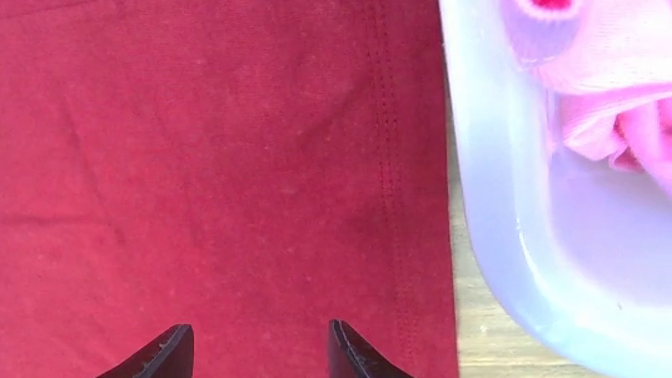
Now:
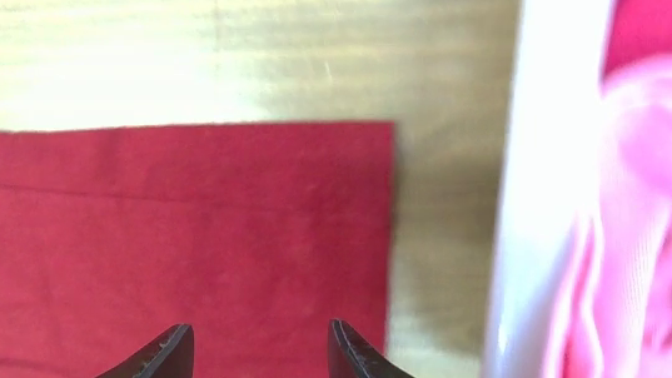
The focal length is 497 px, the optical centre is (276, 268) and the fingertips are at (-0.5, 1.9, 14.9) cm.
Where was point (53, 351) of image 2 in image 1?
[92, 199]
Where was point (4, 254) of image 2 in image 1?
[25, 97]
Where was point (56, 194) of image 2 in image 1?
[55, 10]
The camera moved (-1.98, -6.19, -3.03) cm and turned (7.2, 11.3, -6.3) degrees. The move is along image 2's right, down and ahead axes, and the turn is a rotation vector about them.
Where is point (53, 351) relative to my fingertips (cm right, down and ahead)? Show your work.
Same point in image 1: (92, 199)
Lens distortion: small
With the camera's turn undone = (92, 199) rotated by (-7.2, -11.3, 6.3) degrees = (-20, 231)
Disparity in y = 231 − 351 = -120 px
Pixels from centre = 231 − 268 = -37 px
Depth = (focal length × move down − pixels from centre × move ahead) / disparity = (497 × (-6.19) − (-37) × (-3.03)) / (-120) = (-3076.43 − 112.11) / (-120) = -3188.54 / (-120) = 26.6 cm
Right of the camera ≈ -12.1 cm
Down from the camera ≈ 4.4 cm
From the fingertips = (right, down, depth) − fingertips = (-12.1, 4.4, 26.6) − (-0.5, 1.9, 14.9) = (-11.6, 2.5, 11.7) cm
Between the fingers? no
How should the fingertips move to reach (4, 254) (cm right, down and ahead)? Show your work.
Same point in image 1: (25, 97)
Lens distortion: small
With the camera's turn undone = (25, 97) rotated by (-7.2, -11.3, 6.3) degrees = (-79, 114)
Disparity in y = 114 − 254 = -140 px
Pixels from centre = 114 − 268 = -154 px
Depth = (focal length × move down − pixels from centre × move ahead) / disparity = (497 × (-6.19) − (-154) × (-3.03)) / (-140) = (-3076.43 − 466.62) / (-140) = -3543.05 / (-140) = 25.3 cm
Right of the camera ≈ -14.0 cm
Down from the camera ≈ -0.7 cm
From the fingertips = (right, down, depth) − fingertips = (-14.0, -0.7, 25.3) − (-0.5, 1.9, 14.9) = (-13.5, -2.6, 10.4) cm
Between the fingers? no
